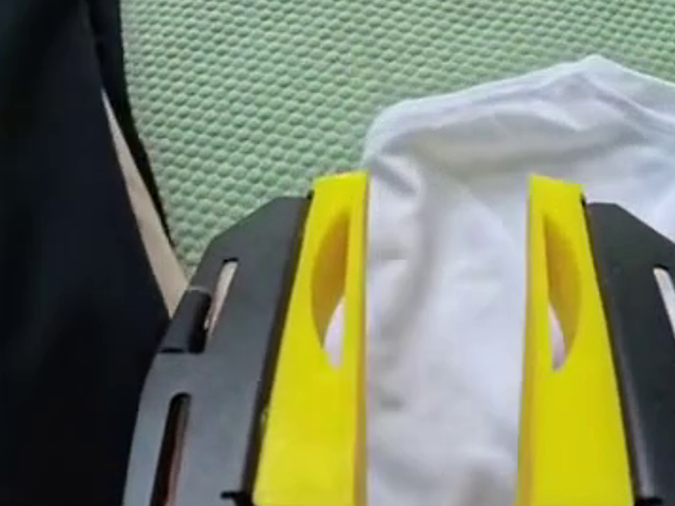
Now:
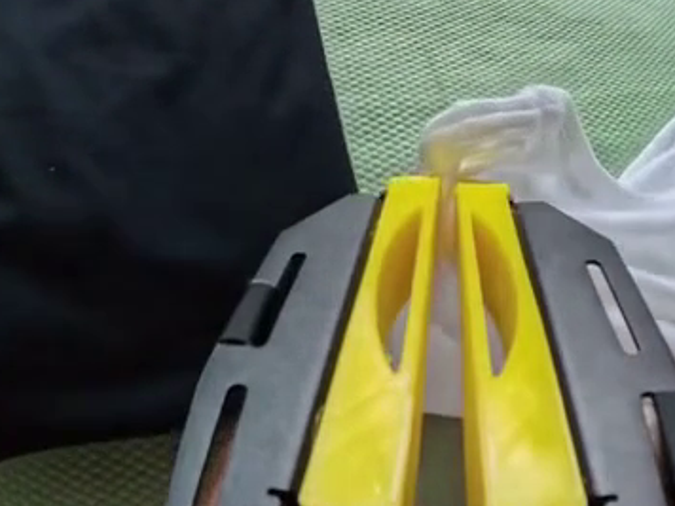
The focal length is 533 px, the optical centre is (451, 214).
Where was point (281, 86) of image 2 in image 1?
[31, 292]
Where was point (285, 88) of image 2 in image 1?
[38, 293]
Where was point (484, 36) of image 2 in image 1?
out of view
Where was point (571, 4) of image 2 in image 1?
out of view
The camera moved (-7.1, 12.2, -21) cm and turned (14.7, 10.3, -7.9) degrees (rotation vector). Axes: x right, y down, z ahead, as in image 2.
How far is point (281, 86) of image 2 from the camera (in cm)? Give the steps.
In image 1: (31, 292)
Lens distortion: too large to triangulate
Estimated depth ≈ 32.6 cm
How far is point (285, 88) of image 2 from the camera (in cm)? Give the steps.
In image 1: (38, 293)
Lens distortion: too large to triangulate
Estimated depth ≈ 32.8 cm
